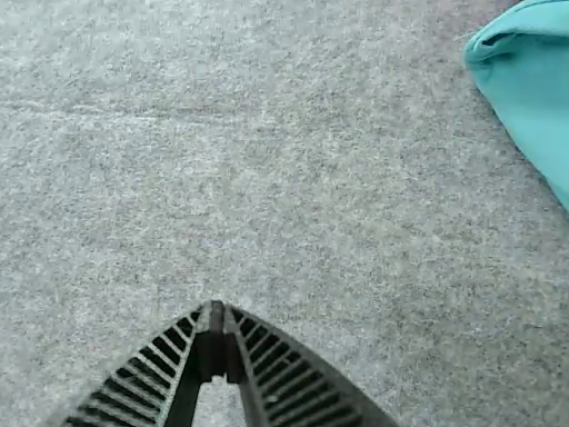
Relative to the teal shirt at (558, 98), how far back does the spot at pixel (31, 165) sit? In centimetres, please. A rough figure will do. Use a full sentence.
The range offset of the spot at pixel (31, 165) beyond the teal shirt at (558, 98) is 6 centimetres.
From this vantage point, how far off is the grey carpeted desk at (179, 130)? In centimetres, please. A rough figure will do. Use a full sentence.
The estimated depth of the grey carpeted desk at (179, 130) from the camera is 26 centimetres.
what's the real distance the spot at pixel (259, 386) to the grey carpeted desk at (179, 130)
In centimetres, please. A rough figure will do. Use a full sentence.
The vector from the spot at pixel (259, 386) to the grey carpeted desk at (179, 130) has a length of 19 centimetres.
